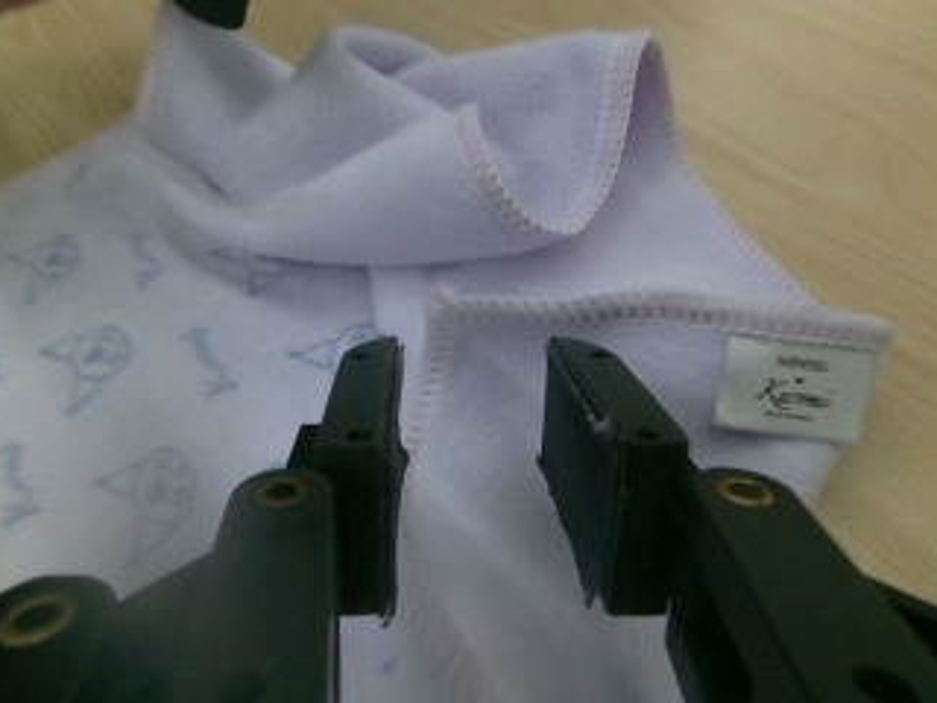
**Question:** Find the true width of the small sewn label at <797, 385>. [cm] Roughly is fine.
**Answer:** 2 centimetres

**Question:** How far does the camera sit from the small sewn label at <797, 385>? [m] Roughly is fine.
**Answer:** 0.12 metres

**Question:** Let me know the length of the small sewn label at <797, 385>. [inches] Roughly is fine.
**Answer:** 1 inch

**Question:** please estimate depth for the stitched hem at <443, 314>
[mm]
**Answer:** 154 millimetres

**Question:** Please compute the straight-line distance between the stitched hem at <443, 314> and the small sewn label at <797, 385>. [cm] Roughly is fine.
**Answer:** 8 centimetres

